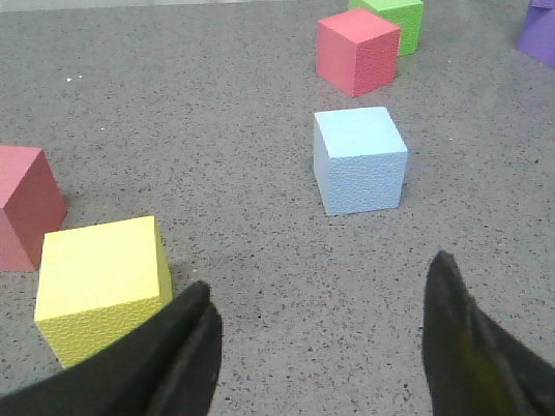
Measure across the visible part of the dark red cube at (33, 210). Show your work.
Physical span: about 8.3 cm
Edges: (33, 147), (33, 270)
Span in pixels = 270 - 147 = 123 px
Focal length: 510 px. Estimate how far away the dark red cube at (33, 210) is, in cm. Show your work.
Depth = focal length * physical span / span in pixels = 510 * 8.3 / 123 = 34.4 cm
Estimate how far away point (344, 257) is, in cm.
37.1
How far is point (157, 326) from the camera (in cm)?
9.1
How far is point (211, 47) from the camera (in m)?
0.60
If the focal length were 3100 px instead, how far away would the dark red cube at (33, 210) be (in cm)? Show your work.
Depth = focal length * physical span / span in pixels = 3100 * 8.3 / 123 = 209.2 cm
